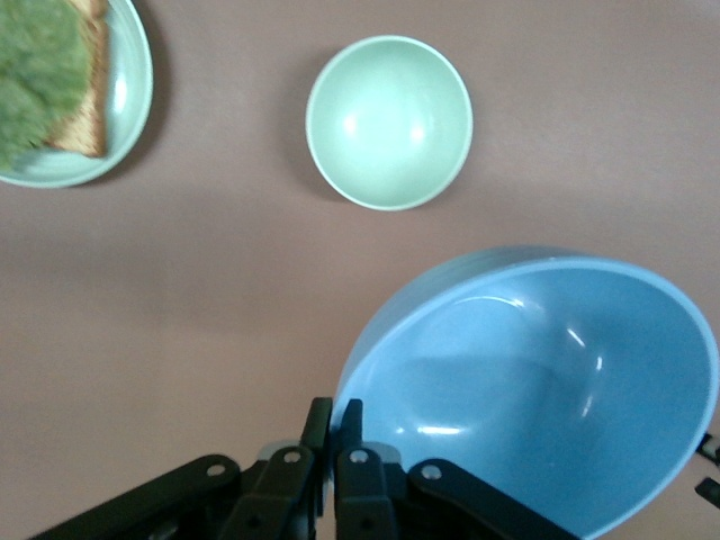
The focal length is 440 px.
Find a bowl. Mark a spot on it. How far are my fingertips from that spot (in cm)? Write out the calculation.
Where the fingertips would meet: at (336, 439), depth ≈ 16.4 cm
Bowl: at (388, 118), depth ≈ 39.3 cm
Forward = object depth − fingertip depth = 39.3 − 16.4 = 22.9 cm
Right of the fingertips ≈ 3.3 cm
Down from the fingertips ≈ -20.3 cm
Distance = √(forward² + right² + down²) = √(22.9² + 3.3² + (-20.3)²) = 30.8 cm
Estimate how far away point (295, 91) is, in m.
0.390
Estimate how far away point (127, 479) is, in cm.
48.3
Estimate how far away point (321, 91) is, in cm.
34.8
